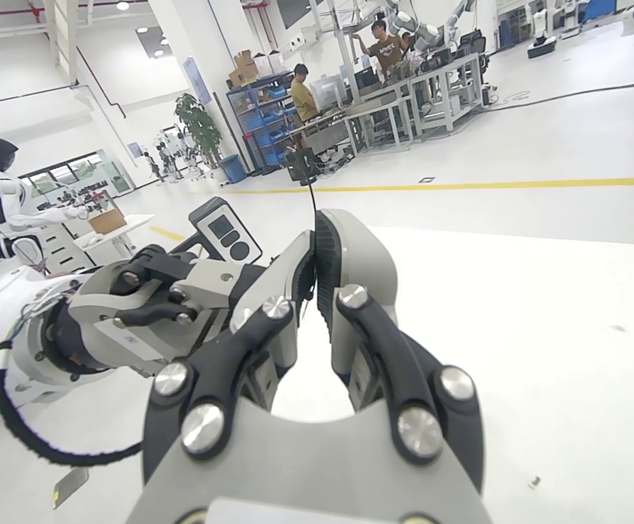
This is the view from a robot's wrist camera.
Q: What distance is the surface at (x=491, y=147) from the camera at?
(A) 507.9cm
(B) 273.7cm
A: (B) 273.7cm
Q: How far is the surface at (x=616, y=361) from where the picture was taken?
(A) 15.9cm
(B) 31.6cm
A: (B) 31.6cm
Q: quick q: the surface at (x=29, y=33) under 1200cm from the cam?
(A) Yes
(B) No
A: (A) Yes
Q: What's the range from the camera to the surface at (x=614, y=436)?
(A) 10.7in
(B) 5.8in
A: (A) 10.7in
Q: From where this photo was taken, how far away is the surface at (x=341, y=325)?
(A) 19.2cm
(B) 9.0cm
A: (B) 9.0cm
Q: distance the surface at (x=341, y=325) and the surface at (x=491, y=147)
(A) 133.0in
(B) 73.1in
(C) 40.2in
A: (A) 133.0in
